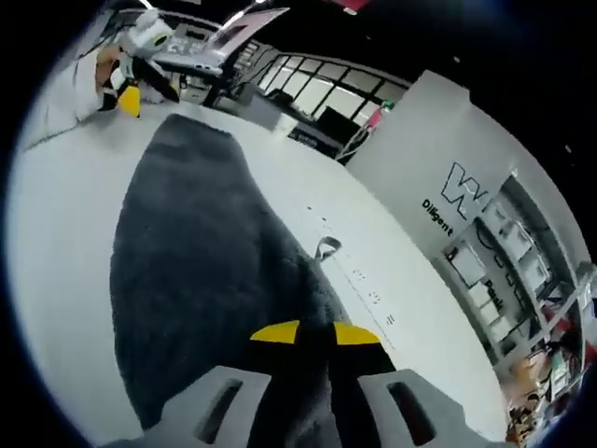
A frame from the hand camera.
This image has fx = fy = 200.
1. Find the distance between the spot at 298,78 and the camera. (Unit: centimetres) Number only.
417.2
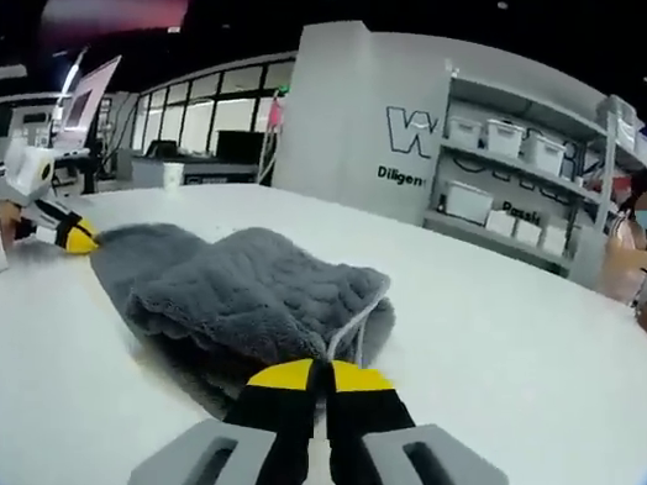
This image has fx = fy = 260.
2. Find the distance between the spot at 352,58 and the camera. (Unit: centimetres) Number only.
228.6
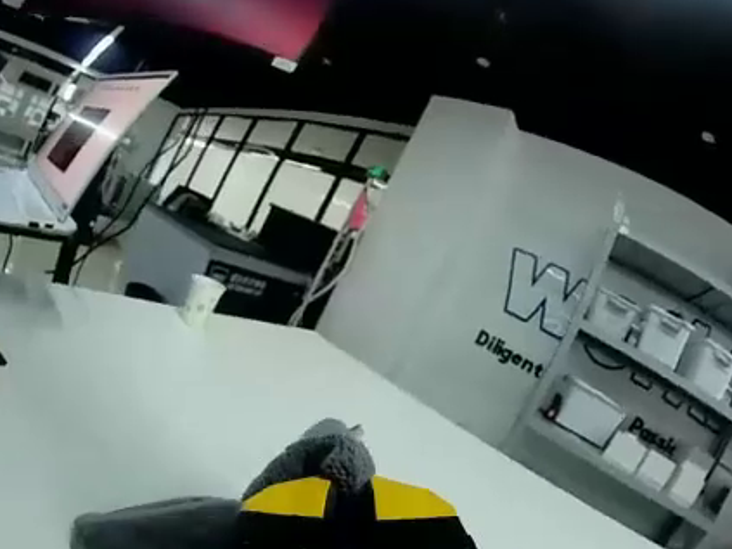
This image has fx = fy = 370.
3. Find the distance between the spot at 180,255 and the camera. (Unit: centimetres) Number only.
219.1
